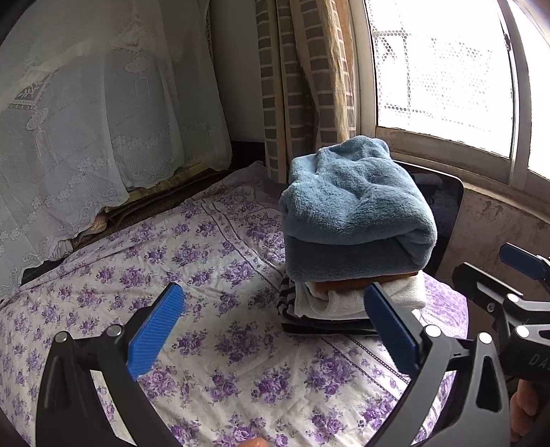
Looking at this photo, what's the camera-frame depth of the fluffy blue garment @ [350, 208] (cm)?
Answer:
20.6 centimeters
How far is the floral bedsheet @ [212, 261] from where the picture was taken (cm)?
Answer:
49.1 centimeters
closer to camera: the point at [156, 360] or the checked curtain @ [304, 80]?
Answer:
The point at [156, 360]
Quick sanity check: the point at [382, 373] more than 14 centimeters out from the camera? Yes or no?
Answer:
Yes
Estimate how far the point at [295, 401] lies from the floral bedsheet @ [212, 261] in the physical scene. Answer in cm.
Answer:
35.6 centimeters
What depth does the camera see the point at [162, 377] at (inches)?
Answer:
9.7 inches
